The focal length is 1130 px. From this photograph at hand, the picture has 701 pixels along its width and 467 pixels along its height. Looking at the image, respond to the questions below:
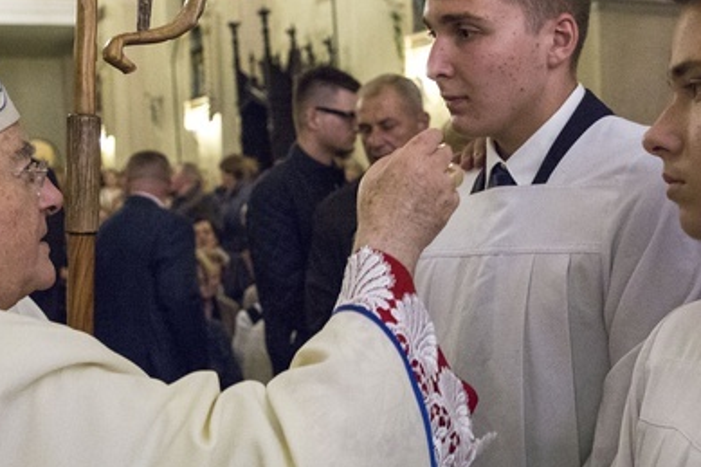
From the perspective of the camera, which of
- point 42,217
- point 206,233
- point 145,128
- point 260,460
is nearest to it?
point 260,460

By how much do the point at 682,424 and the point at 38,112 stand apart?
20.7m

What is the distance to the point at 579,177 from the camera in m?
2.04

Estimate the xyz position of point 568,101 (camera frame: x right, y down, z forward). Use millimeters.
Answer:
(416, -251, 2152)

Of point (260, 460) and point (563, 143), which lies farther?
point (563, 143)

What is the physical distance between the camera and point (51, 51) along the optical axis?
20.8 metres

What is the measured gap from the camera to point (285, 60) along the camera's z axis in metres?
12.3

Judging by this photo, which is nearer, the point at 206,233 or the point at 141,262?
the point at 141,262

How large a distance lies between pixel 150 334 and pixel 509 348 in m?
3.03

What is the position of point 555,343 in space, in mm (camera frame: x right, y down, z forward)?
(361, 193, 1974)

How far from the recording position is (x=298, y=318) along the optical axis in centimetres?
427

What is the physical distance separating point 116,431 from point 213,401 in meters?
0.13

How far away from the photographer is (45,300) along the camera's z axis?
5.09m

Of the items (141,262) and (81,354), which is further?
(141,262)

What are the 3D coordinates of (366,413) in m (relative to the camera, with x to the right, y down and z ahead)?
(0.02, 0.22, 1.41)

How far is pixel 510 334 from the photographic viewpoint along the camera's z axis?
2.00 metres

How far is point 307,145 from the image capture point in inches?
173

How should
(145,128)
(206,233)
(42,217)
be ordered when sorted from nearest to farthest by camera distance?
(42,217), (206,233), (145,128)

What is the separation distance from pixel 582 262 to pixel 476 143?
47 cm

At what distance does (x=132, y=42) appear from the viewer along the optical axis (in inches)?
84.3

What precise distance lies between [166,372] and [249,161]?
371 centimetres

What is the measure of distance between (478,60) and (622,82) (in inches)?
246

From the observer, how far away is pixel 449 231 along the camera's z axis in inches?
86.6
